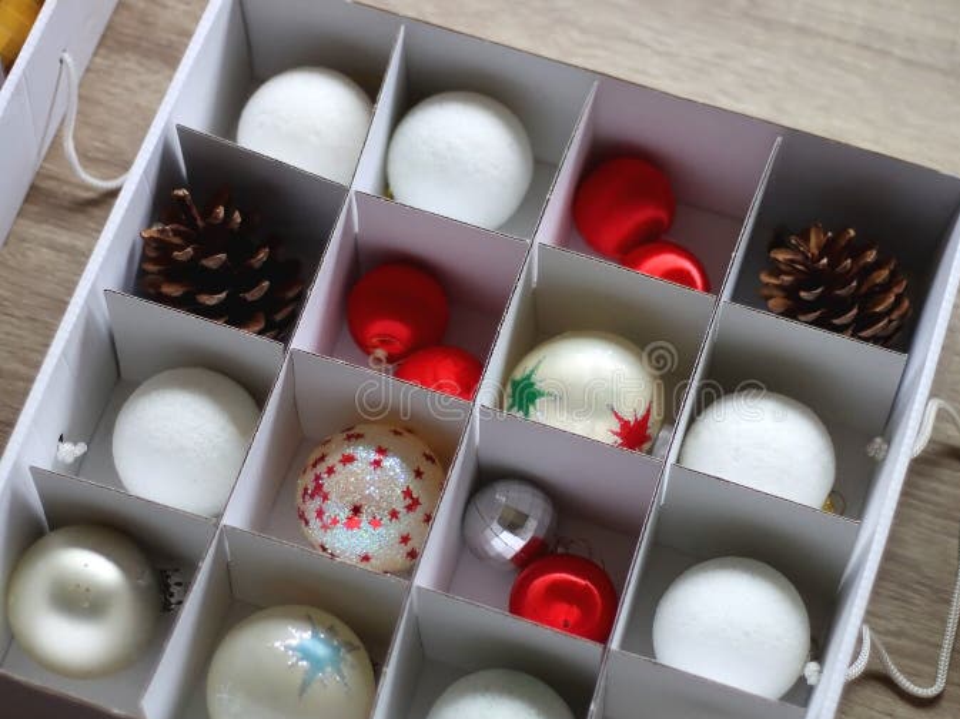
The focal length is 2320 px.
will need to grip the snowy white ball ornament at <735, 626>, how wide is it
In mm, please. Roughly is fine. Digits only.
60
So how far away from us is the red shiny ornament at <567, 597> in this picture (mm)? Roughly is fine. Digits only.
902
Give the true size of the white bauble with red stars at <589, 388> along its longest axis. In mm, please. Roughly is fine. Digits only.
61
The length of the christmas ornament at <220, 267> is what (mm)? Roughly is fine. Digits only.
68
